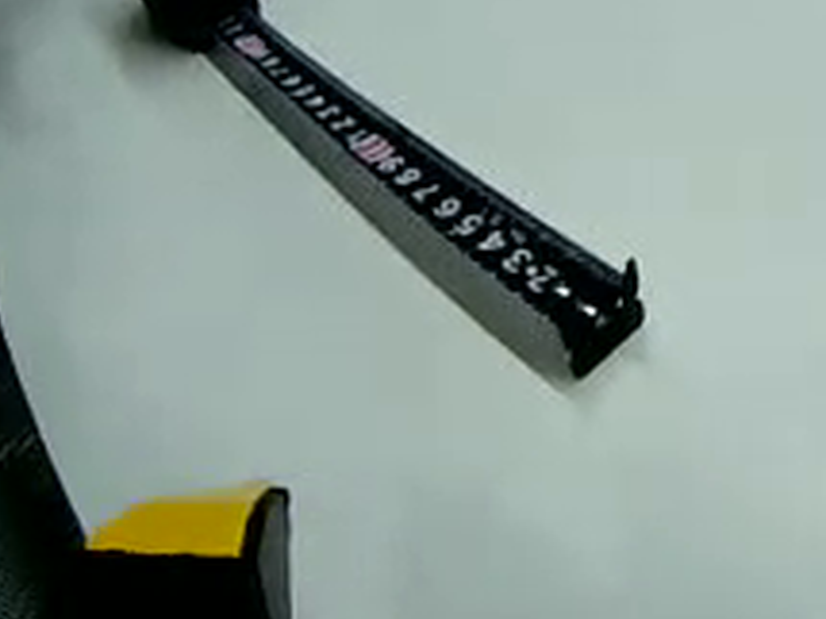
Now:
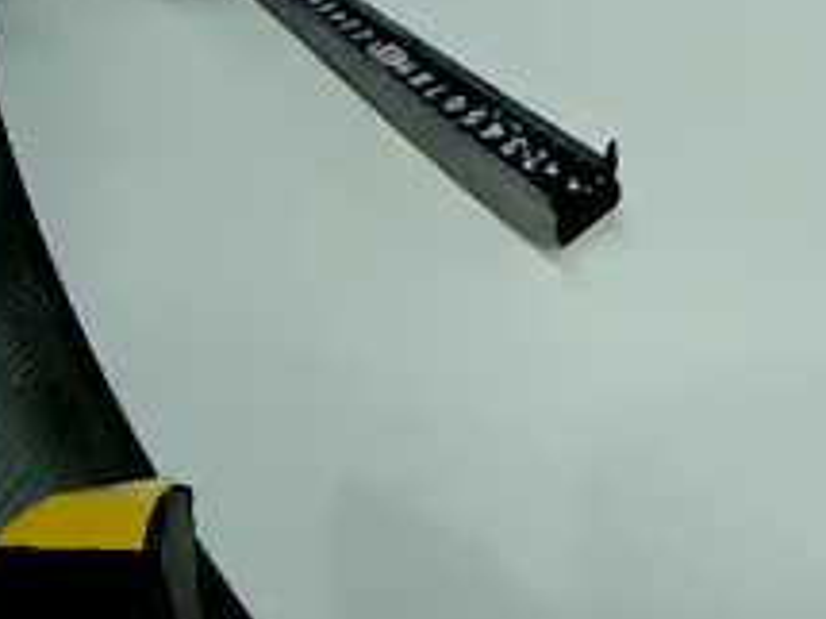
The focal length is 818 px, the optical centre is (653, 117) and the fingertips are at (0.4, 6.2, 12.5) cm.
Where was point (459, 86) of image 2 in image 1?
[451, 186]
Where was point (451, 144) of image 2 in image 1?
[444, 257]
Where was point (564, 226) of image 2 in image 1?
[578, 360]
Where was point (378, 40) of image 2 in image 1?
[360, 129]
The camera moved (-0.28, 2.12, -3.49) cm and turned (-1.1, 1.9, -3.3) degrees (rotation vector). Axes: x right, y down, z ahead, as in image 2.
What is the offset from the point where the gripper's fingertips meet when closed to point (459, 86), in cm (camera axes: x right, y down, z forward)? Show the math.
Match in image 1: (451, 186)
Lens distortion: small
Without the rotation = (451, 186) rotated by (1.1, -1.9, 3.3) degrees = (419, 158)
Parallax in y = 158 - 86 = 72 px
Pixels from centre = 158 - 117 = 41 px
Depth = (focal length * move down - pixels from centre * move ahead) / parallax = (818 * 2.12 - 41 * (-3.49)) / 72 = (1734.16 - (-143.09)) / 72 = 1877.25 / 72 = 26.1 cm
Right of the camera = (x - centre x) * depth / focal length = (459 - 653) * 26.1 / 818 = -6.2 cm
Down from the camera = (y - centre y) * depth / focal length = (86 - 117) * 26.1 / 818 = -1.0 cm
Offset = (right, down, depth) - fingertips = (-6.2, -1.0, 26.1) - (0.4, 6.2, 12.5) = (-6.6, -7.2, 13.6) cm
Between the fingers? no
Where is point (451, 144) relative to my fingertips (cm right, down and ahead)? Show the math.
Match in image 1: (444, 257)
Lens distortion: small
Without the rotation = (444, 257) rotated by (1.1, -1.9, 3.3) degrees = (408, 229)
Parallax in y = 229 - 144 = 85 px
Pixels from centre = 229 - 117 = 112 px
Depth = (focal length * move down - pixels from centre * move ahead) / parallax = (818 * 2.12 - 112 * (-3.49)) / 85 = (1734.16 - (-390.88)) / 85 = 2125.04 / 85 = 25.0 cm
Right of the camera: about -6.3 cm
Down from the camera: about 0.8 cm
Offset = (right, down, depth) - fingertips = (-6.3, 0.8, 25.0) - (0.4, 6.2, 12.5) = (-6.7, -5.4, 12.5) cm
Between the fingers? no
